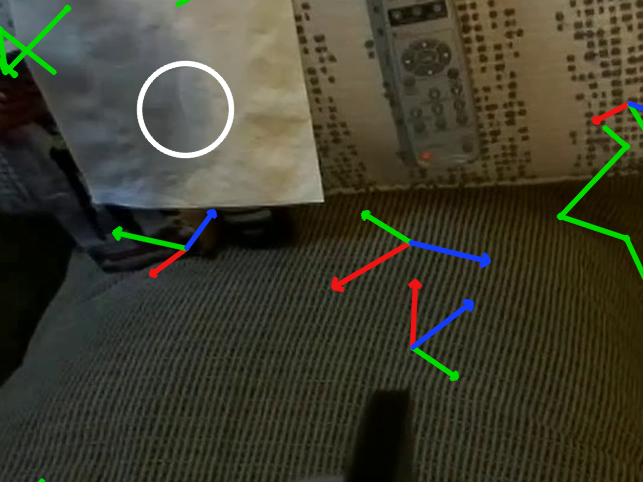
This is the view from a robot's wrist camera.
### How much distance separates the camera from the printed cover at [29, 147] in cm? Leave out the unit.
65.7

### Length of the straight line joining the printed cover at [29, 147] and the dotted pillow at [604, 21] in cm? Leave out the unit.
39.3

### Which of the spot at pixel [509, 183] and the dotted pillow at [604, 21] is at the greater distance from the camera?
spot at pixel [509, 183]

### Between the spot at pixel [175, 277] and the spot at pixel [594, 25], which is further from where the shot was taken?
spot at pixel [175, 277]

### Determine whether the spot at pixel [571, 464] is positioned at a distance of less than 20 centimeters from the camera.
no

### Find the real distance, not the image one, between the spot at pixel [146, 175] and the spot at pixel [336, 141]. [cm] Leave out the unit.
13.0

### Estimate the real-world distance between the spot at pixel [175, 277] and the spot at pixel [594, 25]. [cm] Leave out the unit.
33.8

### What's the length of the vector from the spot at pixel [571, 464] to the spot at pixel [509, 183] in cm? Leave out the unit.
22.4

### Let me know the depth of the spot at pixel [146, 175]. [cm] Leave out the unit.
63.9

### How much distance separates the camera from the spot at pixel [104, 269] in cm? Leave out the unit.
71.6

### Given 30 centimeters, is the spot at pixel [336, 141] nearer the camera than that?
no

